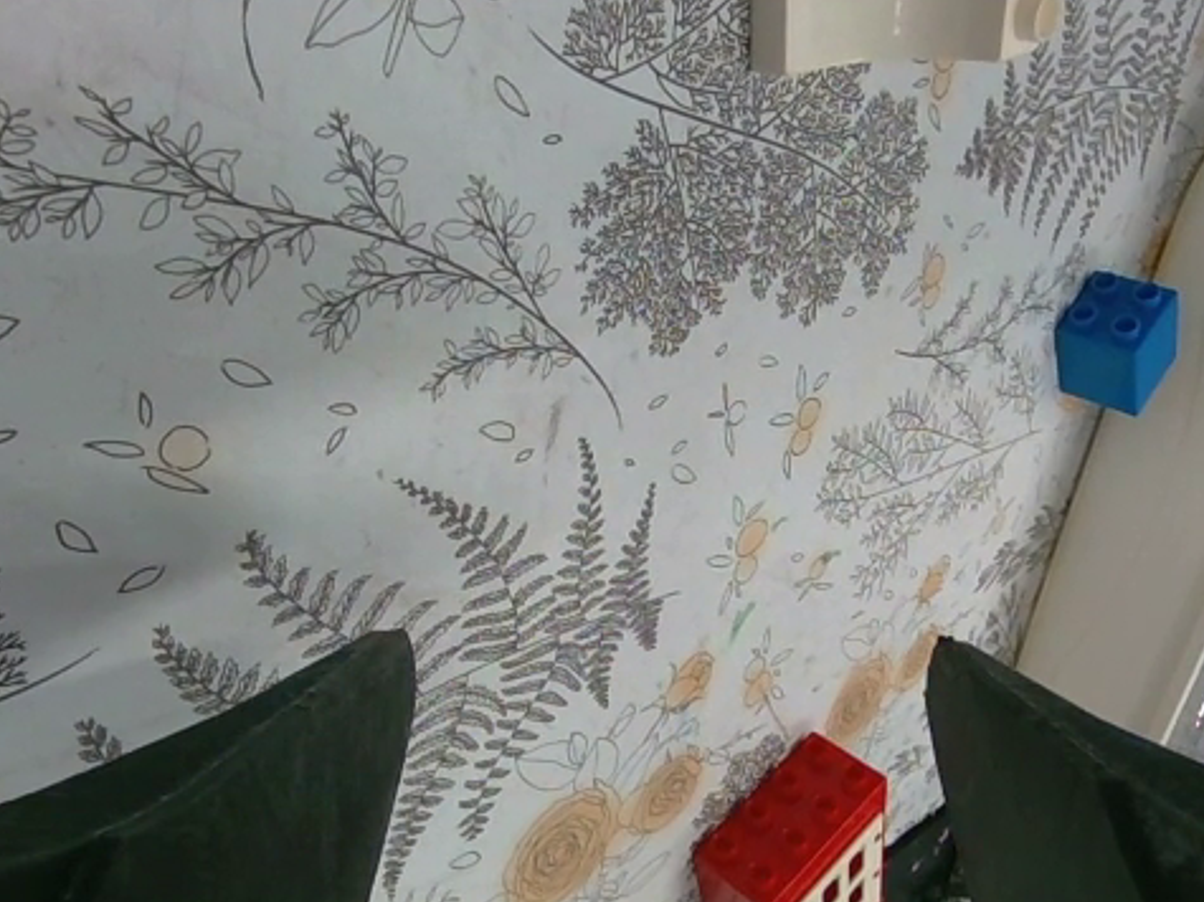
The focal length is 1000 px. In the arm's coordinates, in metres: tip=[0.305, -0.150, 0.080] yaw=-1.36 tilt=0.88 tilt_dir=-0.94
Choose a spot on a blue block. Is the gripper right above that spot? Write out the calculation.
Blue block: at (1119, 328)
Going straight down, the gripper lands at: (424, 516)
Error right in the picture ≈ 0.273 m
Error up in the picture ≈ -0.029 m, ignoring height (the point only appears above the landing spot because of the viewpoint)
Picture right, in the arm's axes = (cos(yaw), sin(yaw)) = (cos(-1.36), sin(-1.36)) = (0.209, -0.978)
Picture up, in the arm's axes = (-sin(yaw), cos(yaw)) = (0.978, 0.209)
Move = error right × picture right + error up × picture up = 0.273 × (0.209, -0.978) + (-0.029) × (0.978, 0.209) = (0.029, -0.273) m
New position = tip + move = (0.305, -0.150) + (0.029, -0.273) = (0.334, -0.423) m
Distance to move = √(0.029² + (-0.273)²) = 0.275 m
Lined up (within 0.02 m)? 0.275 ≥ 0.02, so no
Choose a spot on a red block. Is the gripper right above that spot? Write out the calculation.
Red block: at (787, 870)
Going straight down, the gripper lands at: (424, 516)
Error right in the picture ≈ 0.093 m
Error up in the picture ≈ -0.159 m
Picture right, in the arm's axes = (cos(yaw), sin(yaw)) = (cos(-1.36), sin(-1.36)) = (0.209, -0.978)
Picture up, in the arm's axes = (-sin(yaw), cos(yaw)) = (0.978, 0.209)
Move = error right × picture right + error up × picture up = 0.093 × (0.209, -0.978) + (-0.159) × (0.978, 0.209) = (-0.136, -0.124) m
New position = tip + move = (0.305, -0.150) + (-0.136, -0.124) = (0.169, -0.274) m
Distance to move = √((-0.136)² + (-0.124)²) = 0.184 m
Lined up (within 0.02 m)? 0.184 ≥ 0.02, so no
